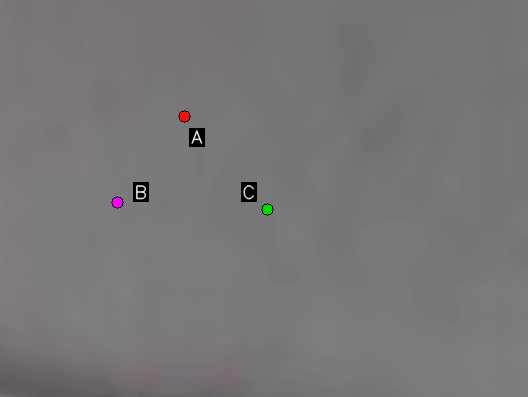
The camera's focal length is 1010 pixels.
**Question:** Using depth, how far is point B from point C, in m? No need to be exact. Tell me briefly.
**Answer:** Looks like 0.09 meters.

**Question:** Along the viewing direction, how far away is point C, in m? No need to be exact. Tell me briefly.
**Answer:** Depth: 0.56 meters.

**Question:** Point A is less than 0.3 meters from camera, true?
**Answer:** nope

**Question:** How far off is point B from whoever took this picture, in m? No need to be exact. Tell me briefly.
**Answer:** Roughly 0.58 meters from the viewpoint.

